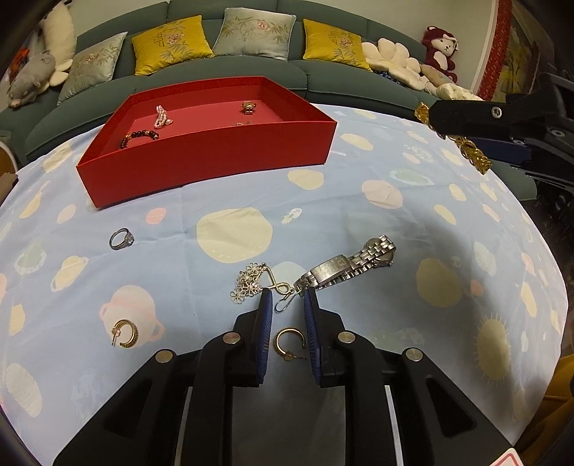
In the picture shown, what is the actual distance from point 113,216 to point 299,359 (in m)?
0.183

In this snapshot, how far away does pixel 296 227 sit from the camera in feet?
0.539

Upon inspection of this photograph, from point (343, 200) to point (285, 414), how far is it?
16.9 cm

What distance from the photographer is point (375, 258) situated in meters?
0.152

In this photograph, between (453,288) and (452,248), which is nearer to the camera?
(453,288)

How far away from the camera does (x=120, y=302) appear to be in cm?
10.8

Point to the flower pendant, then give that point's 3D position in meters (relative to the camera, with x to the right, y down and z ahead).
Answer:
(251, 281), at (-0.022, 0.025, 0.132)

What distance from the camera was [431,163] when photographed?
0.286 m

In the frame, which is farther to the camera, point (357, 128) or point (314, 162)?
point (357, 128)

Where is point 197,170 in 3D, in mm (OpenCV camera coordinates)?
(-77, -60, 172)

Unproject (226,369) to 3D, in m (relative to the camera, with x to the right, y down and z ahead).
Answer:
(-0.021, 0.043, 0.063)

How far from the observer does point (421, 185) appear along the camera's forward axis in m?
0.234

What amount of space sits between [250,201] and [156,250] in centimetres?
8.2

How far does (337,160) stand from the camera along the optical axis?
23.6 centimetres

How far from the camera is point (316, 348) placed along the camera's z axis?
0.076 meters

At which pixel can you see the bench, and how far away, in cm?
[395, 233], 17.5 cm

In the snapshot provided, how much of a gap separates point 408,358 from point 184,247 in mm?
143

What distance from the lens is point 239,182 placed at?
0.618 feet

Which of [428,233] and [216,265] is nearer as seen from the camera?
[216,265]
